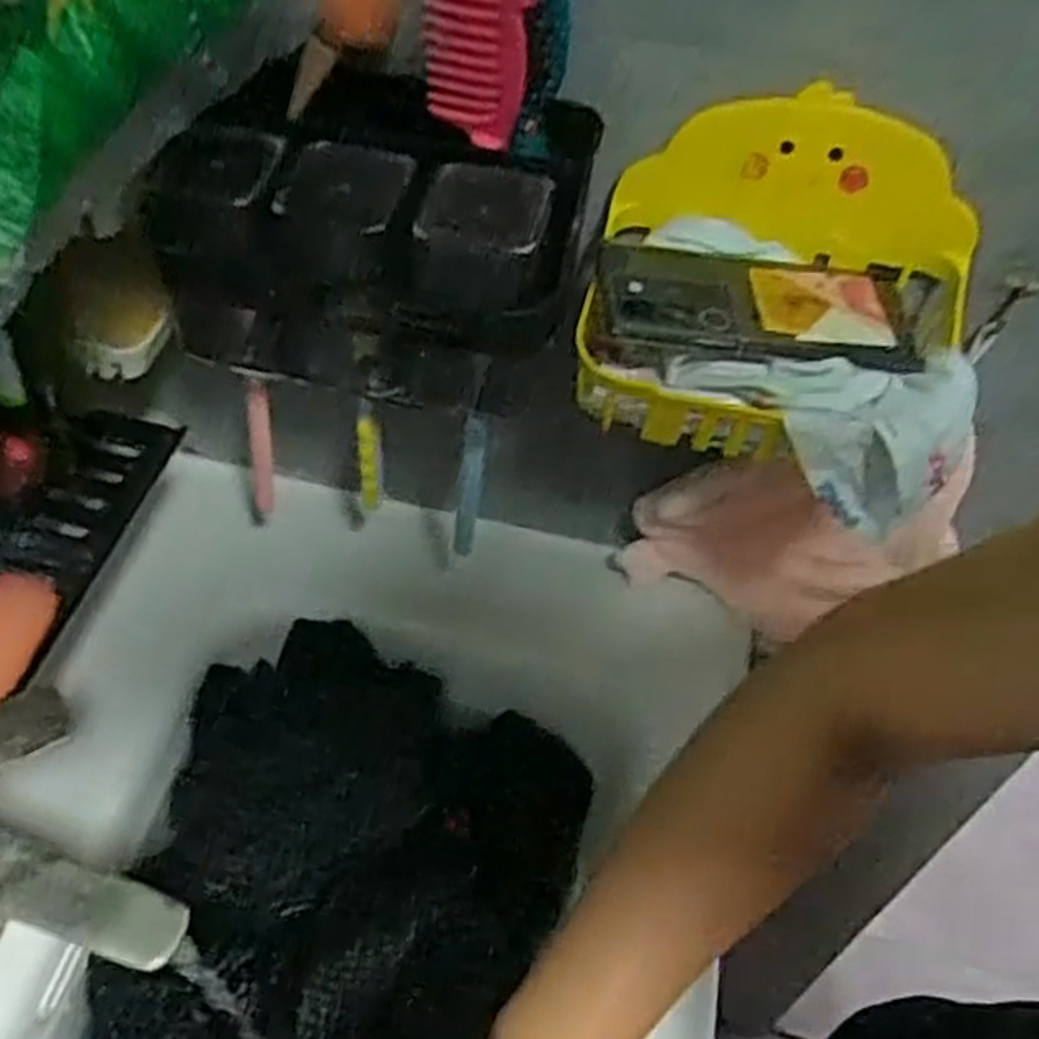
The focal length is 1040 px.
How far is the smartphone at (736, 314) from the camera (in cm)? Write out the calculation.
Edges: (590, 312), (914, 334)
Physical size across the line of sight ~ 17.2 cm
Size in the image = sqrt((914 - 590)**2 + (334 - 312)**2) = 325 px
Distance = focal length * physical size / size in the image = 1040 * 17.2 / 325 = 55.0 cm
